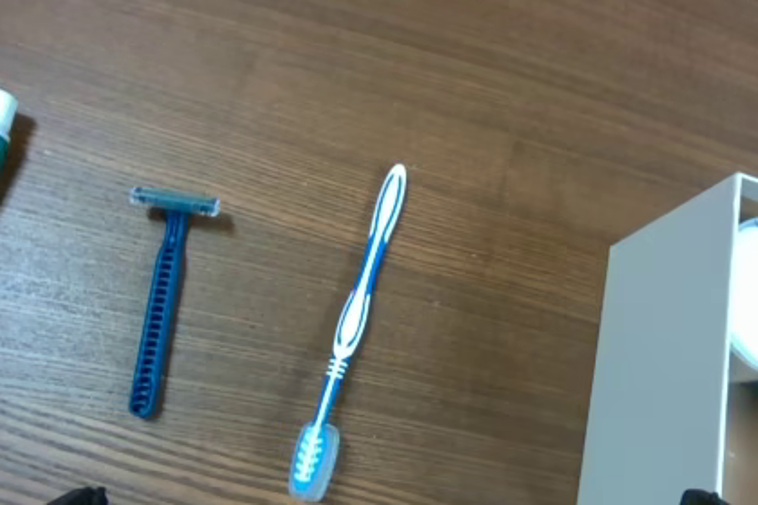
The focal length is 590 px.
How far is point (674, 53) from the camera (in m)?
0.412
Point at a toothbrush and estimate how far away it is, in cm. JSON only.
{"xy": [318, 442], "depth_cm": 27.6}
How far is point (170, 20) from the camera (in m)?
0.333
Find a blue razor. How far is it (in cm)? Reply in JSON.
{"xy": [183, 204], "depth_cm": 29.4}
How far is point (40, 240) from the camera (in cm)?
29.0
